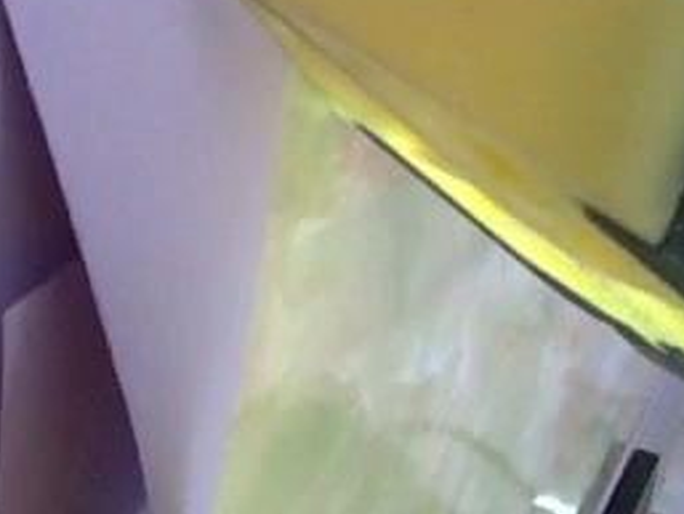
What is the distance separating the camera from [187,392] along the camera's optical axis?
3.69 inches

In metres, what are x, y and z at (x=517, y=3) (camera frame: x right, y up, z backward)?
(0.011, 0.017, -0.072)

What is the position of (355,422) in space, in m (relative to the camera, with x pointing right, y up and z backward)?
(0.001, -0.023, -0.150)

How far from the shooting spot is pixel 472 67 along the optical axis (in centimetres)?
7.4

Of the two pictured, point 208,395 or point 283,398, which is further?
point 283,398

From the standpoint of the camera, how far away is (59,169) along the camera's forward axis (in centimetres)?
7.2

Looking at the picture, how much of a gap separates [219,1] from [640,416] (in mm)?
436

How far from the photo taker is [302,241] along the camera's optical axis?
118mm

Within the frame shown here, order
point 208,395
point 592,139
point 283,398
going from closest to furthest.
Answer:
1. point 592,139
2. point 208,395
3. point 283,398

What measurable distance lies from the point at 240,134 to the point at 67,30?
0.027 metres

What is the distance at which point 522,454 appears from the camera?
267mm

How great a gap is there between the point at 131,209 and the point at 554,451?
0.244 m

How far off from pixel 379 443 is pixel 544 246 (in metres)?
0.072

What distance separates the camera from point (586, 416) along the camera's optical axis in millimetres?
346

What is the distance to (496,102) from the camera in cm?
7.3

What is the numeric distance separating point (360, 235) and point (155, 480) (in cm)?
5.3

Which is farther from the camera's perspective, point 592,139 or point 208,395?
point 208,395

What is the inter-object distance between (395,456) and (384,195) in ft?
0.173

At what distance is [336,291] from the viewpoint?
0.131 meters

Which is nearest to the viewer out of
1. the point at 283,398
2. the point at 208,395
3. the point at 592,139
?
the point at 592,139

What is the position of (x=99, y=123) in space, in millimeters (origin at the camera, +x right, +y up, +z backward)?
(-18, 10, -75)

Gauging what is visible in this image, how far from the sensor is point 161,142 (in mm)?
83
